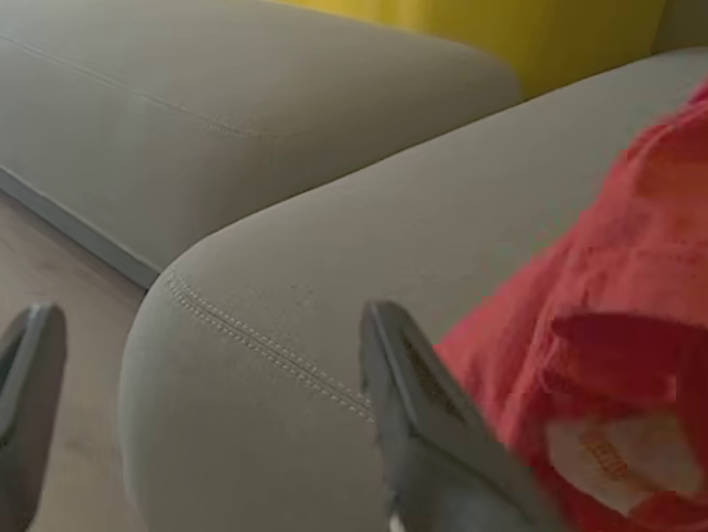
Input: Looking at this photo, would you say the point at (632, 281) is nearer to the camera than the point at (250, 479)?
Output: yes
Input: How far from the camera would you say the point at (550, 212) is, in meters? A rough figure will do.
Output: 0.60
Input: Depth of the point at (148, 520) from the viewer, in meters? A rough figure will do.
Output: 0.61
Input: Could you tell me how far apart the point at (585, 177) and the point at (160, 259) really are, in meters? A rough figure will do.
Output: 0.54
